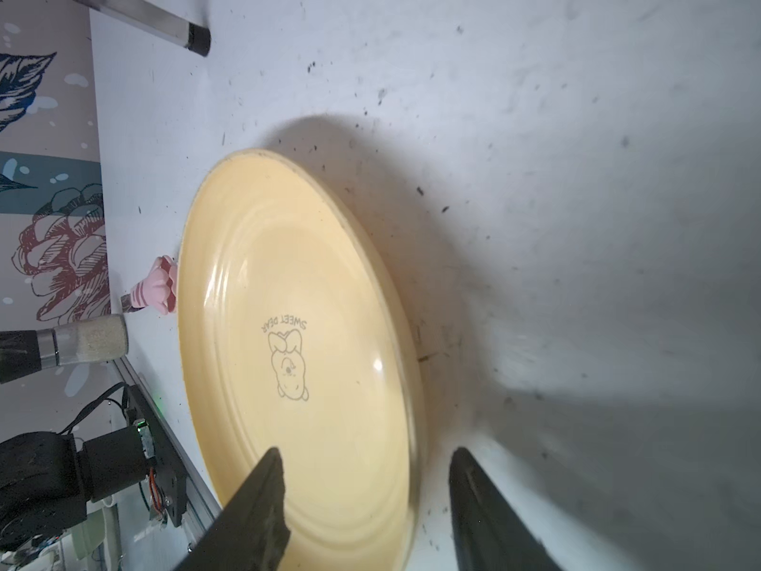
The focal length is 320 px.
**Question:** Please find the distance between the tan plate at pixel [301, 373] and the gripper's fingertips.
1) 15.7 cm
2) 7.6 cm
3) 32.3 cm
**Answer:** 2

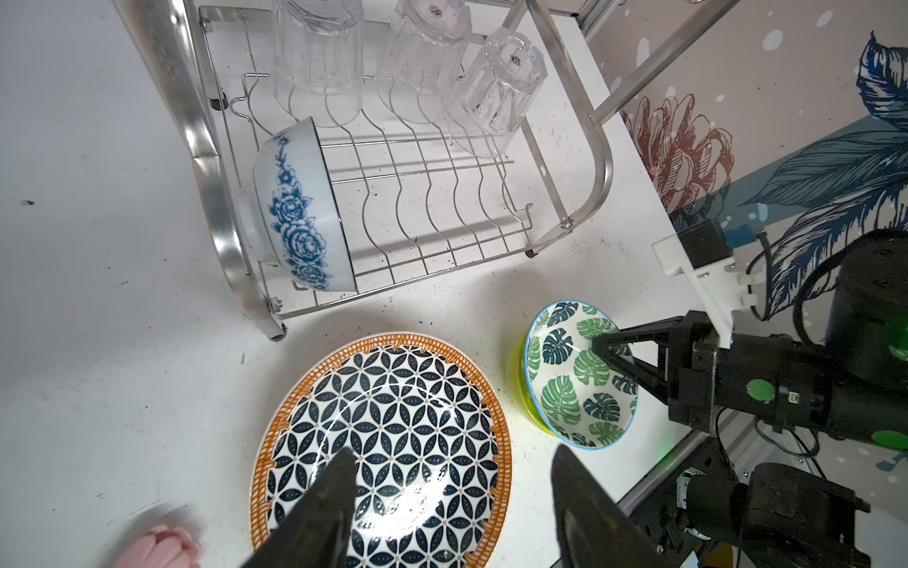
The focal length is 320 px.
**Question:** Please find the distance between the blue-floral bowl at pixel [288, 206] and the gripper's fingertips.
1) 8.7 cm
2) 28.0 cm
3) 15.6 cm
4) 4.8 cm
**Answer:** 3

